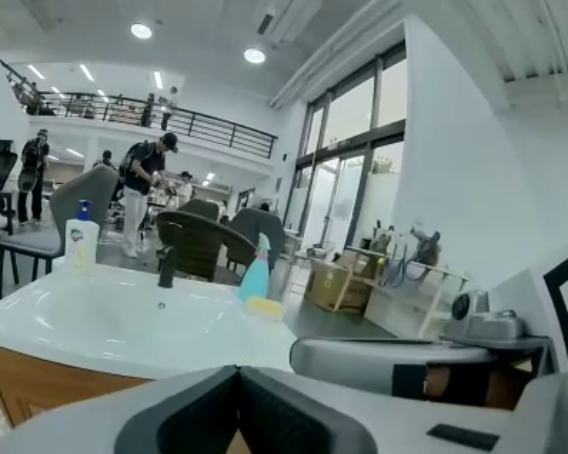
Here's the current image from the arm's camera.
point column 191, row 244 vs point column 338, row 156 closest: Point column 191, row 244
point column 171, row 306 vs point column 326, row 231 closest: Point column 171, row 306
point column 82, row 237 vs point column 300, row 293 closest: Point column 82, row 237
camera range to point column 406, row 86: 3.13 metres
